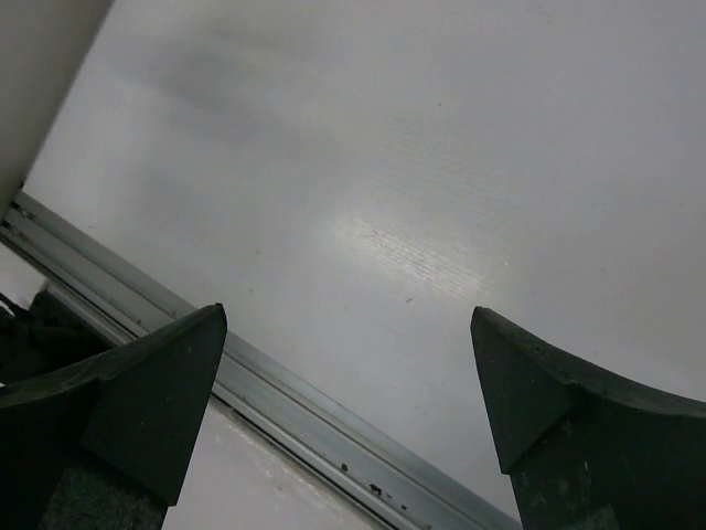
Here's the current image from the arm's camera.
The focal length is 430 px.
How far apart are the jaw tips and the metal rail?
Options: 14 centimetres | 8 centimetres | 27 centimetres | 50 centimetres
27 centimetres

